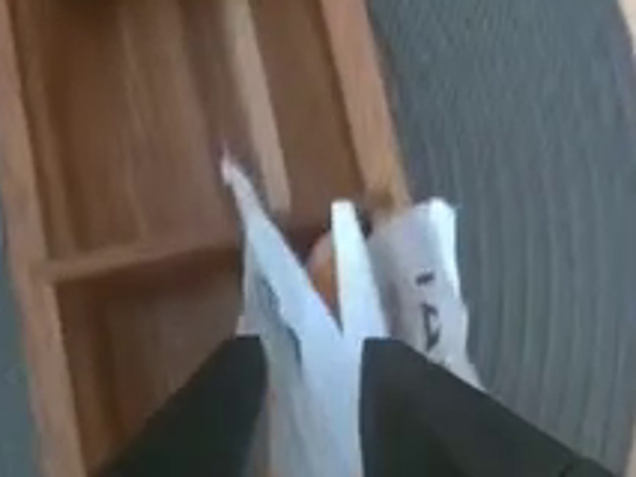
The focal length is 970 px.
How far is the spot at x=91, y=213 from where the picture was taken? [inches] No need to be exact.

It's 9 in away.

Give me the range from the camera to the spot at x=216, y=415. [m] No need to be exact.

I'd estimate 0.08 m.

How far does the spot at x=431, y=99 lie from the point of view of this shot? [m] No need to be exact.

Roughly 0.24 m from the viewpoint.

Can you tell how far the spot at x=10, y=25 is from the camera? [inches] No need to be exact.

Approximately 8 in.

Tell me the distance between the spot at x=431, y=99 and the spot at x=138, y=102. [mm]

It's about 71 mm.

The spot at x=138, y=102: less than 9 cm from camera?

No.

